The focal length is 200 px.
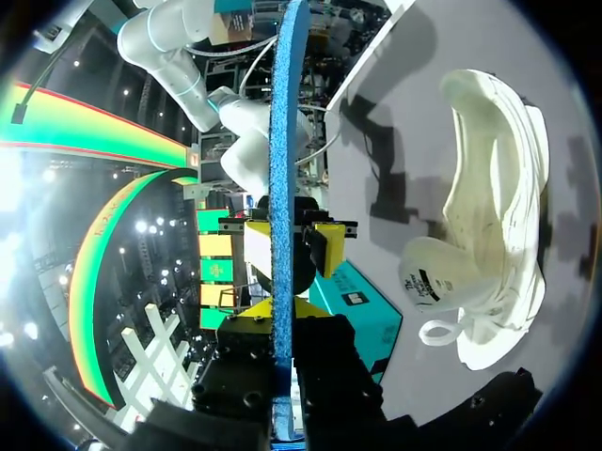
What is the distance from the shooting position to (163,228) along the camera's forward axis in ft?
16.830

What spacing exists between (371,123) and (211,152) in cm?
202.9

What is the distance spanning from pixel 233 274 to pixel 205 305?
161.9 cm

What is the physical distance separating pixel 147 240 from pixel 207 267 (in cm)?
286.8

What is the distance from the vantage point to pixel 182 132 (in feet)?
17.968

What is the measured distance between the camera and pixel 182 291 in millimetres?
5752

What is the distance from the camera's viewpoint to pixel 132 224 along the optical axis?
12.322 ft

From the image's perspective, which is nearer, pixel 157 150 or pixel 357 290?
pixel 357 290

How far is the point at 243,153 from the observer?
12.24 inches

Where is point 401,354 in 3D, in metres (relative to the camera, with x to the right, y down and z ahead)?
(0.228, 0.278, 0.313)

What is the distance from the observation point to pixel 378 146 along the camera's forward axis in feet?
1.366

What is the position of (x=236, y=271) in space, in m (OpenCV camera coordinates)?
(-2.118, 1.695, 6.977)

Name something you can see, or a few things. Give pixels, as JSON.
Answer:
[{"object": "insole", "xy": [279, 141]}]

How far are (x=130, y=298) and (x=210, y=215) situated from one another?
409.6 cm

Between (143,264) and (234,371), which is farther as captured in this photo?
(143,264)

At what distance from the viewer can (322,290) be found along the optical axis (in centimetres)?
47.8

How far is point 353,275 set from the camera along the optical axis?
55.2 centimetres

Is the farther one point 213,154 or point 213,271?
point 213,271
